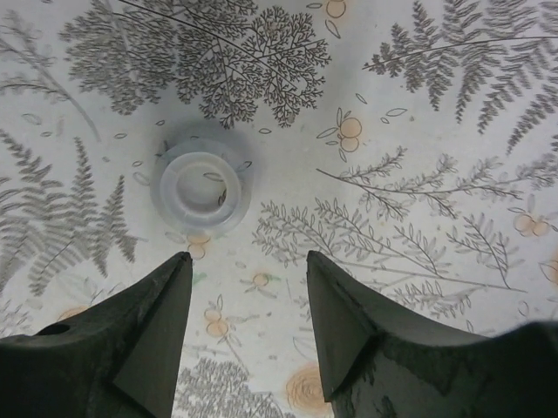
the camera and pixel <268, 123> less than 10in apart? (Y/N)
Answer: Y
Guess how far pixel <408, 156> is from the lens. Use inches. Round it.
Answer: 7in
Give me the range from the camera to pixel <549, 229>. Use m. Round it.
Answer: 0.21m
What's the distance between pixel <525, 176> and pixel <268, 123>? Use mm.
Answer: 131mm
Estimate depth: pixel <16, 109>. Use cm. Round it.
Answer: 17cm
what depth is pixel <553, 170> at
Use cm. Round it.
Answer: 20cm
